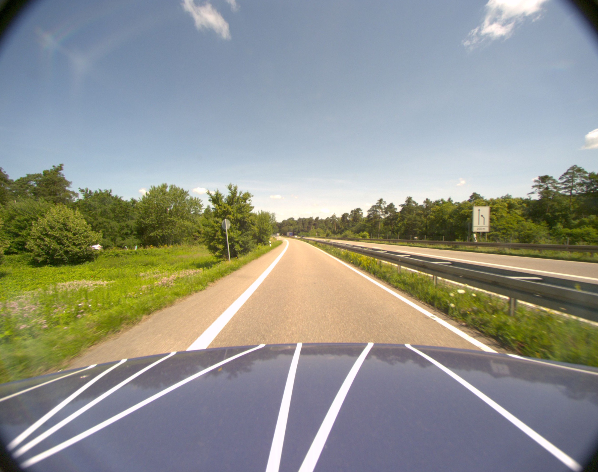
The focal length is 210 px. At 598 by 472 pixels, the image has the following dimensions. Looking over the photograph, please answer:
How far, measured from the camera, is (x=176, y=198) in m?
47.6

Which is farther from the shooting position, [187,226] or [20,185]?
[20,185]

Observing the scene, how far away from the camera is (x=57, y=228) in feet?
74.8

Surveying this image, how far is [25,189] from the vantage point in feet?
234

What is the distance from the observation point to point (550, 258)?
10.9 meters

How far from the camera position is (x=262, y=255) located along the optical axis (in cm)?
1813

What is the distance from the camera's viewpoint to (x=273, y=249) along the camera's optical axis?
26.9 metres

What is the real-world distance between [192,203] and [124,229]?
13889 mm

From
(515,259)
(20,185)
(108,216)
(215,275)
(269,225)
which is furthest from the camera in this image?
(20,185)

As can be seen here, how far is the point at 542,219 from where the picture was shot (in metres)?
64.0

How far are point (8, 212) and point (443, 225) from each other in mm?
107845

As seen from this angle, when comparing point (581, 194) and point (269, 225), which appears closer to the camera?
point (269, 225)

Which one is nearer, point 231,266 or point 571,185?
point 231,266

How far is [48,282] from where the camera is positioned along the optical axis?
1510 cm

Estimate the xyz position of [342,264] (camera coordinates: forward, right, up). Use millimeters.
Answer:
(11541, 2355, -1460)

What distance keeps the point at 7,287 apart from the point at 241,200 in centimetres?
1609

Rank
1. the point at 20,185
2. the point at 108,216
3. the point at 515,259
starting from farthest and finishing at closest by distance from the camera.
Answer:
the point at 20,185 > the point at 108,216 > the point at 515,259

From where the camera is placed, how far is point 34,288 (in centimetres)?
1366

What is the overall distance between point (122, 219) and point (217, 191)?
39798mm

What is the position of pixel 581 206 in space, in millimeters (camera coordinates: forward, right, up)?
(60224, 80761, 9097)

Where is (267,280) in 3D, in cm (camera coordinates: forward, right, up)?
(808, -124, -163)

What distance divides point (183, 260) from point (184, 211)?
26.2 meters

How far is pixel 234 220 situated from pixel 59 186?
70889 millimetres
